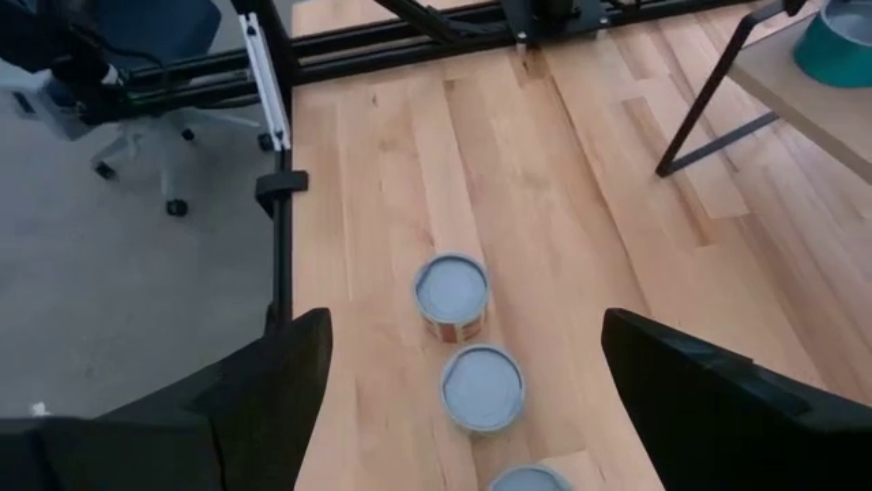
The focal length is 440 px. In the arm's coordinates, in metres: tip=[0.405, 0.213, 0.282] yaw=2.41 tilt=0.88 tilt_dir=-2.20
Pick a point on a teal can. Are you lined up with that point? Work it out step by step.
Teal can: pixel (834, 47)
Where the gripper would land if it went straight down: (490, 444)
Error right in the picture ≈ 0.255 m
Error up in the picture ≈ 0.236 m
Picture right, in the arm's axes = (cos(yaw), sin(yaw)) = (cos(2.41), sin(2.41)) = (-0.744, 0.668)
Picture up, in the arm's axes = (-sin(yaw), cos(yaw)) = (-0.668, -0.744)
Move = error right * picture right + error up * picture up = 0.255 * (-0.744, 0.668) + 0.236 * (-0.668, -0.744) = (-0.347, -0.005) m
Goal = tip + move = (0.405, 0.213) + (-0.347, -0.005) = (0.058, 0.208) m
Distance to move = sqrt((-0.347)^2 + (-0.005)^2) = 0.347 m
Lined up (within 0.02 m)? 0.347 >= 0.02, so no
